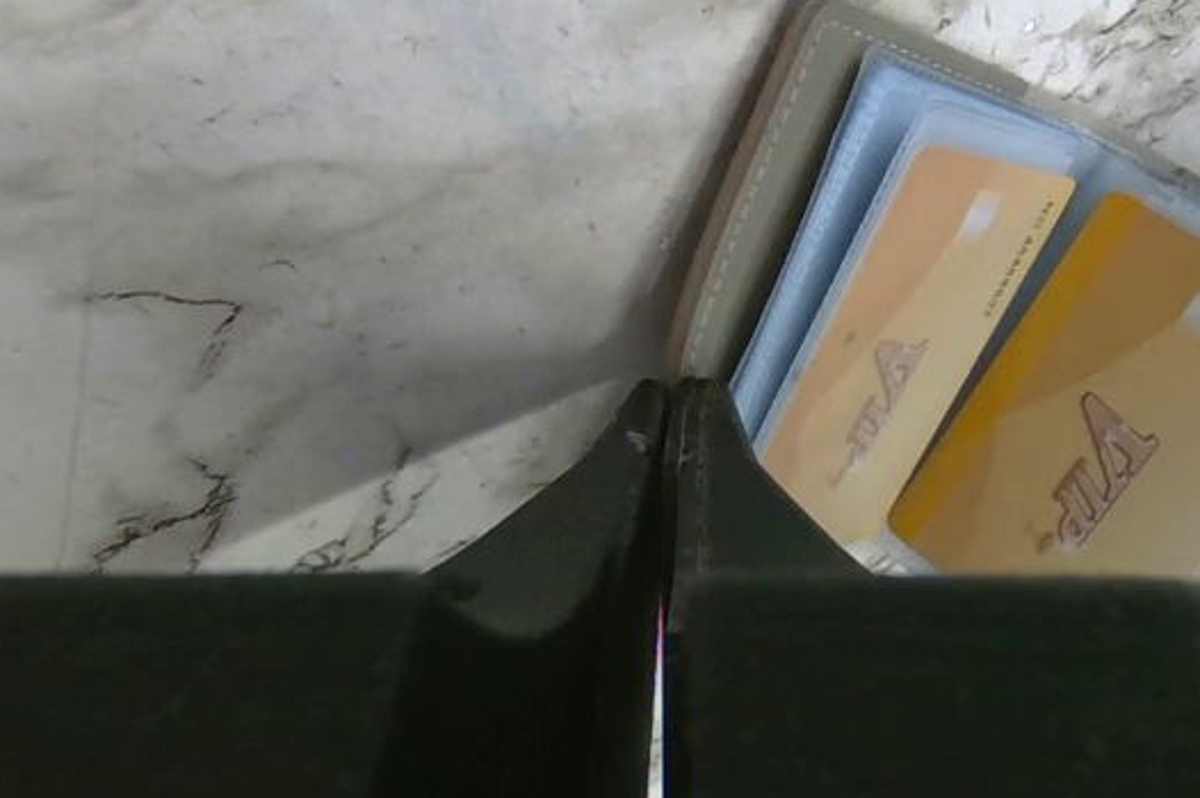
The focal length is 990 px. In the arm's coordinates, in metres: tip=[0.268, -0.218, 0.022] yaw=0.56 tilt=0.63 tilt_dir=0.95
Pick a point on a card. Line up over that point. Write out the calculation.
Card: at (1173, 391)
Going straight down, the gripper lands at: (637, 358)
Offset right in the picture ≈ 0.080 m
Offset up in the picture ≈ -0.014 m
Picture right, in the arm's axes = (cos(yaw), sin(yaw)) = (cos(0.56), sin(0.56)) = (0.847, 0.531)
Picture up, in the arm's axes = (-sin(yaw), cos(yaw)) = (-0.531, 0.847)
Move = offset right × picture right + offset up × picture up = 0.080 × (0.847, 0.531) + (-0.014) × (-0.531, 0.847) = (0.075, 0.031) m
New position = tip + move = (0.268, -0.218) + (0.075, 0.031) = (0.343, -0.187) m
Distance to move = √(0.075² + 0.031²) = 0.081 m
Lined up before the move (within 0.02 m)? 0.081 ≥ 0.02, so no
